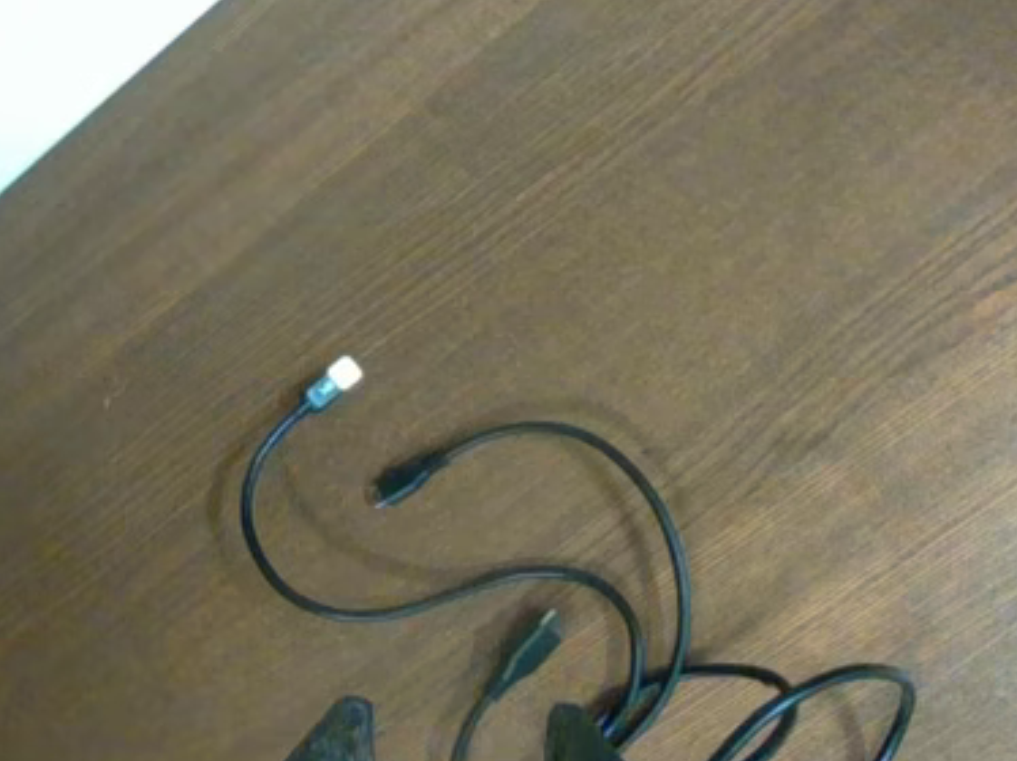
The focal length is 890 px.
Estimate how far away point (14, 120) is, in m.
0.528
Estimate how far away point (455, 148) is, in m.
0.479
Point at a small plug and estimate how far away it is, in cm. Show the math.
Pixel: (531, 650)
Edges: (486, 695), (559, 622)
Size in pixels = sqrt((559 - 486)^2 + (695 - 622)^2) = 103 px
True size ≈ 4.9 cm
Depth = focal length * true size / size in pixels = 890 * 4.9 / 103 = 42.3 cm
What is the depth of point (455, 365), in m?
0.461
